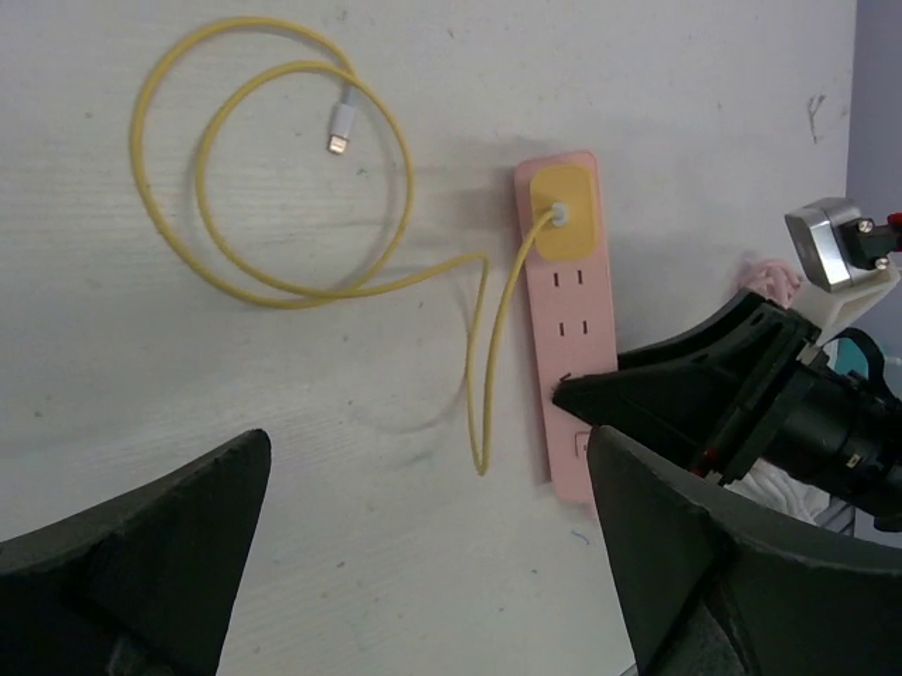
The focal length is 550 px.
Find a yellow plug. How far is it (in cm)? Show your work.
Position in the image: (561, 183)
Endpoints: (564, 164), (564, 259)
Apparent size = 259 - 164 = 95 px
Physical size ≈ 4.5 cm
Distance from the camera = focal length · physical size / apparent size = 550 · 4.5 / 95 = 26.1 cm
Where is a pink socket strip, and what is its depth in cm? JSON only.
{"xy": [571, 303], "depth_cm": 30.1}
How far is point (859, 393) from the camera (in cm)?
27.0
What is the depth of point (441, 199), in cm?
28.1
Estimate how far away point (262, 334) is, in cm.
23.5
